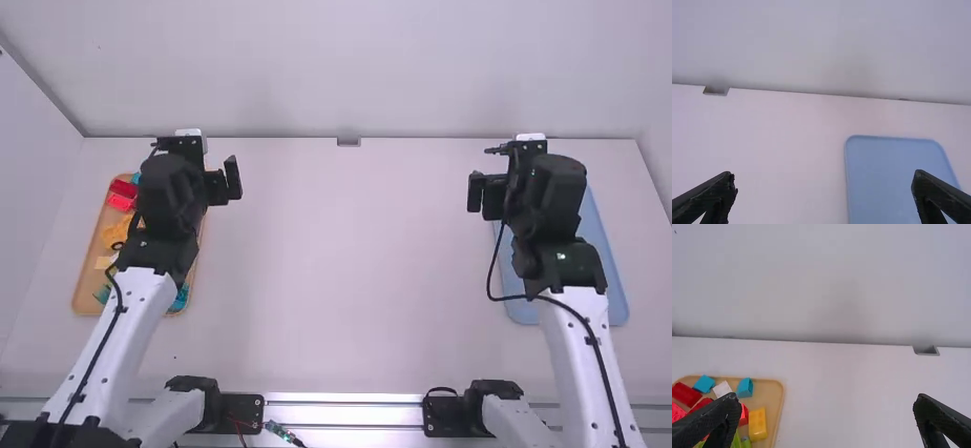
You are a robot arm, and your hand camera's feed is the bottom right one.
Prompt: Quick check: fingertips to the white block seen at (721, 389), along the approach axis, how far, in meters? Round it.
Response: About 0.25m along the axis.

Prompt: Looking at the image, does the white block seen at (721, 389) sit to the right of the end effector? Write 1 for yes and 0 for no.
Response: 0

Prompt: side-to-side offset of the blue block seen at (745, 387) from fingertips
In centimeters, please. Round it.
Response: 18cm left, roughly.

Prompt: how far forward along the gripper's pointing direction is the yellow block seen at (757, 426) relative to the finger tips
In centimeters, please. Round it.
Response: 17cm more.

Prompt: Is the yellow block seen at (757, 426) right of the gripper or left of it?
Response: The yellow block seen at (757, 426)? left.

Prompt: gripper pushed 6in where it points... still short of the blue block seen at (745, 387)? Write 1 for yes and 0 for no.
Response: 1

